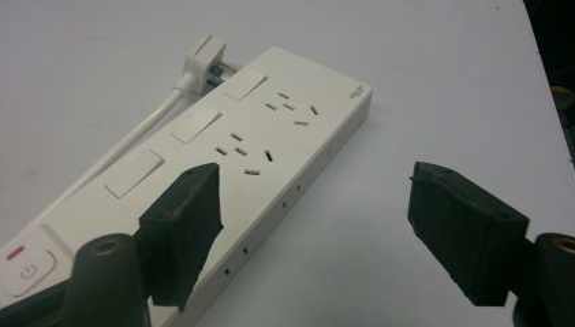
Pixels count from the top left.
Between the red light seen at [15, 252] and pixel [328, 158], the more distant from the lens is pixel [328, 158].
In camera coordinates, pixel [447, 84] has a depth of 0.231 m.
Pixel [275, 289] and pixel [574, 174] differ in depth, and the closer of them is pixel [275, 289].
Along the camera's viewing axis, pixel [396, 144] is 0.196 m out.
Looking at pixel [373, 288] and pixel [258, 95], the camera sits closer to pixel [373, 288].
